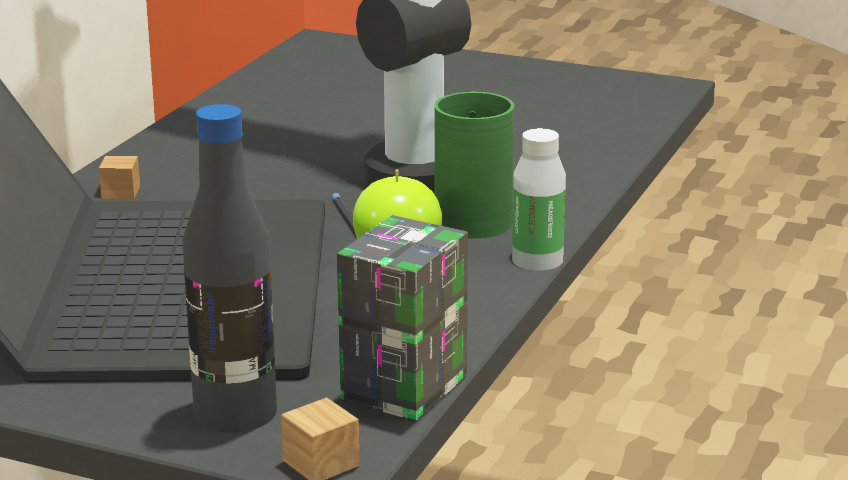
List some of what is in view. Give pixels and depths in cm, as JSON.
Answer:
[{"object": "mug", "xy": [474, 162], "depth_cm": 151.4}, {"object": "laptop", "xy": [122, 272], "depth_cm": 145.6}]

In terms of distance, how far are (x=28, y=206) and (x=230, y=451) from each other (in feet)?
1.167

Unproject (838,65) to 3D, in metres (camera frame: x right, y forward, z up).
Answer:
(1.006, 4.247, 0.424)

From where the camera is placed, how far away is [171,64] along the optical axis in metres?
3.569

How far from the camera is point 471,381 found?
131.5 cm

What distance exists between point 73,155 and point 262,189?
0.523 metres

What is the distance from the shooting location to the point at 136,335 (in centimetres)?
135.1

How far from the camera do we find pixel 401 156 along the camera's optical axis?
161.1 cm

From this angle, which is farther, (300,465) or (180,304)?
(180,304)

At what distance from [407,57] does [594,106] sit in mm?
361

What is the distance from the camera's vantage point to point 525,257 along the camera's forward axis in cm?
148.2

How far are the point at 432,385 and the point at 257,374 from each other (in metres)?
0.129

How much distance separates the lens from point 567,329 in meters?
2.987

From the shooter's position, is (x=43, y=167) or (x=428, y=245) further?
(x=43, y=167)

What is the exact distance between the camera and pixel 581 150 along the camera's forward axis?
1736mm

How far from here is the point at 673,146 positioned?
1792 millimetres

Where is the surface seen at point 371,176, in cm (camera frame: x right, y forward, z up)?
(-4.9, 161.9, 5.9)

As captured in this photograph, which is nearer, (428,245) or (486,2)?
(428,245)
